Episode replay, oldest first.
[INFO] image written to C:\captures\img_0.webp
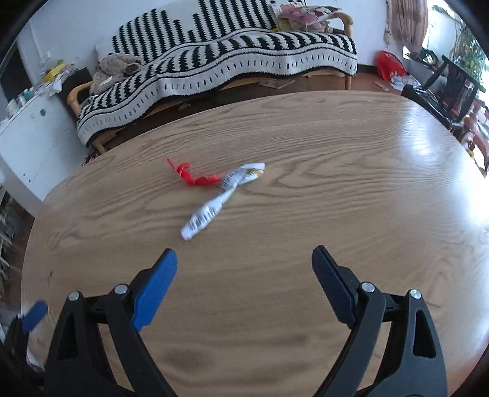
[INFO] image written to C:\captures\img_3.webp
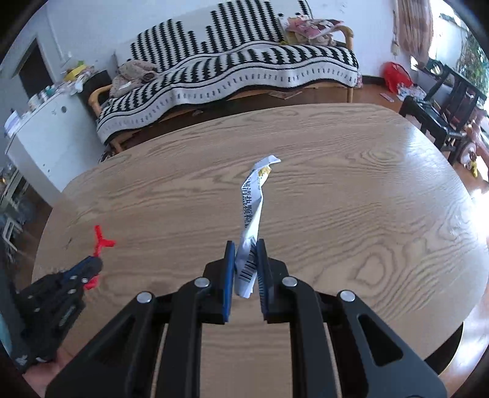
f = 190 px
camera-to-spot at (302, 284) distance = 0.07 m
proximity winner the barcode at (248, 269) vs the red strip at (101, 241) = the barcode
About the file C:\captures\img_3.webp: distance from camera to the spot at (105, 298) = 0.21 m
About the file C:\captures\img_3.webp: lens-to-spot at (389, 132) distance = 0.30 m
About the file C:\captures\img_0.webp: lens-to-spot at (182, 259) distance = 0.17 m
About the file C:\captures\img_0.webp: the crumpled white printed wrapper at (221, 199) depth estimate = 0.19 m
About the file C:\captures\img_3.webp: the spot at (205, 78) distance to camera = 0.80 m
